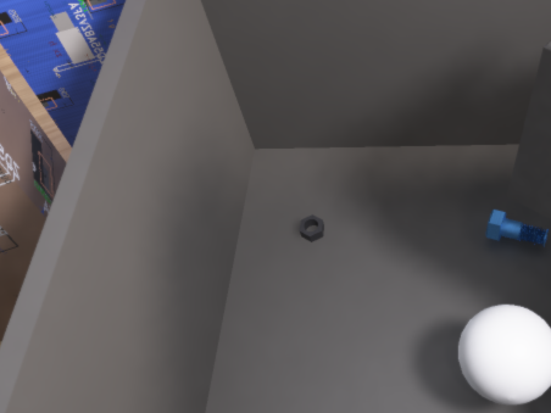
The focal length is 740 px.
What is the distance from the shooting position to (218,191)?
401 millimetres

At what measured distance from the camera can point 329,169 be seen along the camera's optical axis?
45.0 centimetres

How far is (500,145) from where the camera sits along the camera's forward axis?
43.4cm

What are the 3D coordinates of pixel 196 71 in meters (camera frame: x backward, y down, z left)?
(-0.367, -0.067, 0.039)

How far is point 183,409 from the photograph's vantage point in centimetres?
35.1

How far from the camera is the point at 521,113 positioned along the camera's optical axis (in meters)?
0.410

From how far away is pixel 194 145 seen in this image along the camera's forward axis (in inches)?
14.34

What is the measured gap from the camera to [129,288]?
0.294 meters

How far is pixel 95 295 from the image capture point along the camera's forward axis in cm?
26.7

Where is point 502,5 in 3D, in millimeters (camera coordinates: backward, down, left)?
(-348, -96, -109)

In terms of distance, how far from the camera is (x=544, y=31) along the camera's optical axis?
357 mm

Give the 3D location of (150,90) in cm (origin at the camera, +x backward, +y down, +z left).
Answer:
(-31.3, -4.9, 5.2)
